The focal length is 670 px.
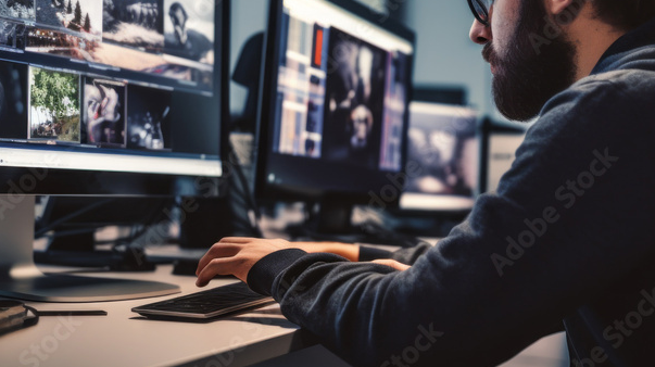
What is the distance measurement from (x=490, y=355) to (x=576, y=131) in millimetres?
226

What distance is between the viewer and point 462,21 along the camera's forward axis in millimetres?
4214

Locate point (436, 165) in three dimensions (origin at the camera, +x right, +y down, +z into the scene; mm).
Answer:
(385, -66, 2415)

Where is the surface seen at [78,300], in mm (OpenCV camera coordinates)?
(-298, 139, 798)

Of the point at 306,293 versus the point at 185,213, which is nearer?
the point at 306,293

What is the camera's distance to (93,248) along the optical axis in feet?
4.46

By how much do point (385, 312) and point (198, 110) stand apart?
58 centimetres

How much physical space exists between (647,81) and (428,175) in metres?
1.74

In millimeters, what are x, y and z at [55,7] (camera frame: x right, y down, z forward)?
(-355, -230, 846)

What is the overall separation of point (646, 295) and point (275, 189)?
2.69 feet

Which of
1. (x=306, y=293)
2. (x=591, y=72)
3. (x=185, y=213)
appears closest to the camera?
(x=306, y=293)

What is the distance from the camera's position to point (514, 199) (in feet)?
2.12

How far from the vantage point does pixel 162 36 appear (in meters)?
1.01

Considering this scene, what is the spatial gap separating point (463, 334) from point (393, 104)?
50.2 inches

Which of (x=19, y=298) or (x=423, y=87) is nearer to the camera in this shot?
(x=19, y=298)

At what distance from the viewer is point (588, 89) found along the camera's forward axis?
2.20 feet

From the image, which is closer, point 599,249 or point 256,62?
point 599,249

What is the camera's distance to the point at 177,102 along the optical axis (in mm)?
1054

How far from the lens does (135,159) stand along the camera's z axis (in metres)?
0.99

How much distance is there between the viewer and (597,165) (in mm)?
637

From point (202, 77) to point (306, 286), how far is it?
1.62 feet

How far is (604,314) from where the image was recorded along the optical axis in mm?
717

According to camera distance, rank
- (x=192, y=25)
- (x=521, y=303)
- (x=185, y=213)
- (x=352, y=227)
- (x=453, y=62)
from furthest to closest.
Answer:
1. (x=453, y=62)
2. (x=352, y=227)
3. (x=185, y=213)
4. (x=192, y=25)
5. (x=521, y=303)
